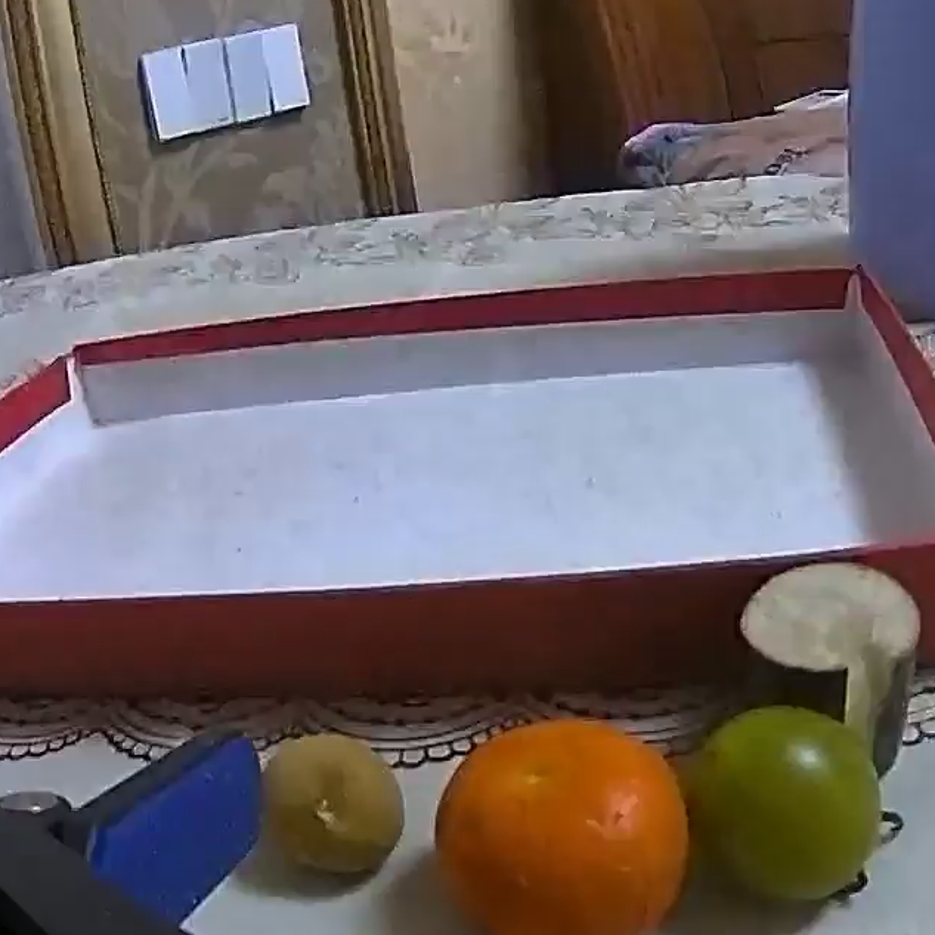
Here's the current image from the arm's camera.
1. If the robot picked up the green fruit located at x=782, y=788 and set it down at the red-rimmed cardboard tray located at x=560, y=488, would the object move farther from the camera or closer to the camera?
Farther.
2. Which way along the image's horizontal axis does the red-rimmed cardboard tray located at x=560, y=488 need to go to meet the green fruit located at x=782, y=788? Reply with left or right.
Right.
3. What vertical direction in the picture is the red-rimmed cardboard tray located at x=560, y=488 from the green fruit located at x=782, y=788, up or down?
Up.
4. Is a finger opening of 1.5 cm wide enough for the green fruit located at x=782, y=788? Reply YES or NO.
NO.
